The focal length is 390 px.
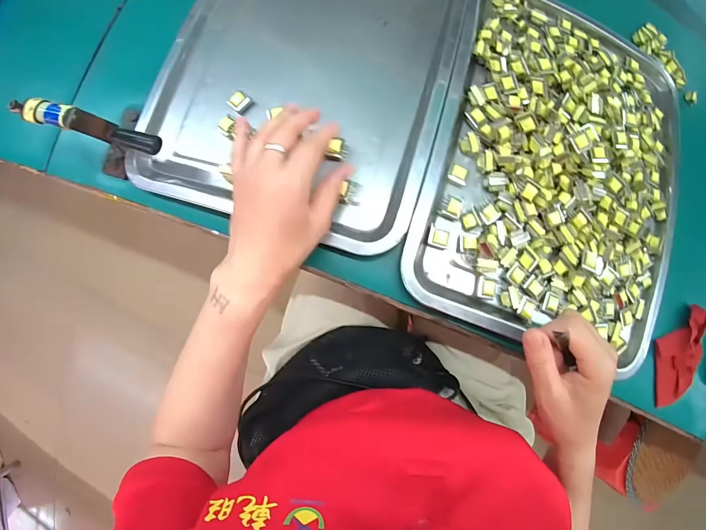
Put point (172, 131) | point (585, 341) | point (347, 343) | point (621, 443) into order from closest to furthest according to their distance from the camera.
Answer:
point (585, 341)
point (172, 131)
point (347, 343)
point (621, 443)

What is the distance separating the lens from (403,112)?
357 mm

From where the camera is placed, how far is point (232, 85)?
362mm

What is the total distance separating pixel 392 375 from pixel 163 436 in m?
0.24

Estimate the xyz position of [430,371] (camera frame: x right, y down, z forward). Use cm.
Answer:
(8.7, 11.4, 41.0)

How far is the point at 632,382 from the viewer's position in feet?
1.10

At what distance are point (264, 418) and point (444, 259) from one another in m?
0.28

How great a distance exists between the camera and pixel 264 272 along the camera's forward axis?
28.1 cm

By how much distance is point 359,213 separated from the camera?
0.37 metres

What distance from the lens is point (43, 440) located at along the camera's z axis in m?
1.10

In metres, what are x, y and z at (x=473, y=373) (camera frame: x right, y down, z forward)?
(0.156, 0.133, 0.463)

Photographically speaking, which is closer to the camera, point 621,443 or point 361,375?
point 361,375

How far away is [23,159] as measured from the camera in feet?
1.22

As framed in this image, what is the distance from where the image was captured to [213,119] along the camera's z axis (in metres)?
0.36

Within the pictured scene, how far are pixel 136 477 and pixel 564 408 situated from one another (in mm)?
339

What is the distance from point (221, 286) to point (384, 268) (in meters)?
0.14

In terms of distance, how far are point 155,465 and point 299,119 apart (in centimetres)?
31.1

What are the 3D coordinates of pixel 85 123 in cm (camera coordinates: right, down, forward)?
(-22.3, -13.1, 26.0)

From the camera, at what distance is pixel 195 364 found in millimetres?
294

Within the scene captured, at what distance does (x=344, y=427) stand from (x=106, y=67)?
0.49m

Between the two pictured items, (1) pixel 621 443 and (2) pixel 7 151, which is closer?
(2) pixel 7 151

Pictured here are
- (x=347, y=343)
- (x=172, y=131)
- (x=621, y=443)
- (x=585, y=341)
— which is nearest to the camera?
(x=585, y=341)

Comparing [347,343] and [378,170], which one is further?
[347,343]
